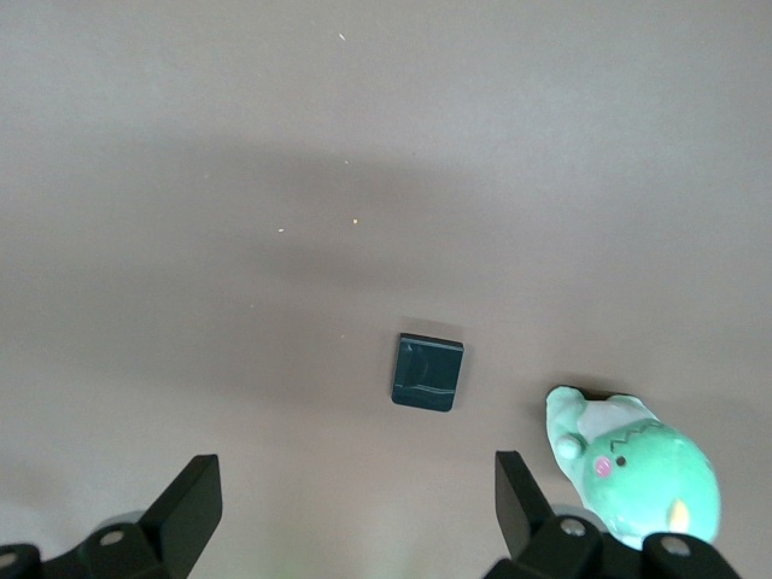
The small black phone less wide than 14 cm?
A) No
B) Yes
B)
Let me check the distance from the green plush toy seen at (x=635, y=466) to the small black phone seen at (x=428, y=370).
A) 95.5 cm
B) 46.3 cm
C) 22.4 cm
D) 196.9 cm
C)
